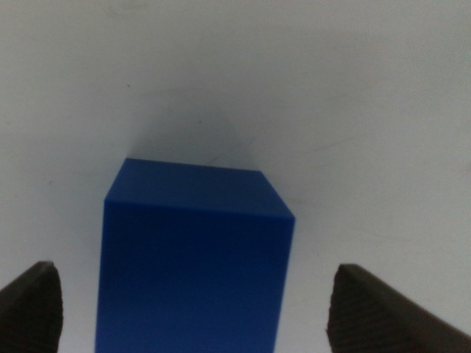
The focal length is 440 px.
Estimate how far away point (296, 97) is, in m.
0.152
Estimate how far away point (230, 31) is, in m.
0.147
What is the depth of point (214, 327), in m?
0.122
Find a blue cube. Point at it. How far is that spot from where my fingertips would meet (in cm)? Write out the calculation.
Where the fingertips would meet: at (197, 293), depth ≈ 11.9 cm
Blue cube: at (199, 220), depth ≈ 11.4 cm
Ahead = object depth - fingertip depth = 11.4 - 11.9 = -0.5 cm
Right of the fingertips ≈ 0.0 cm
Down from the fingertips ≈ -2.0 cm
Distance = sqrt(ahead^2 + right^2 + down^2) = sqrt((-0.5)^2 + 0.0^2 + (-2.0)^2) = 2.1 cm
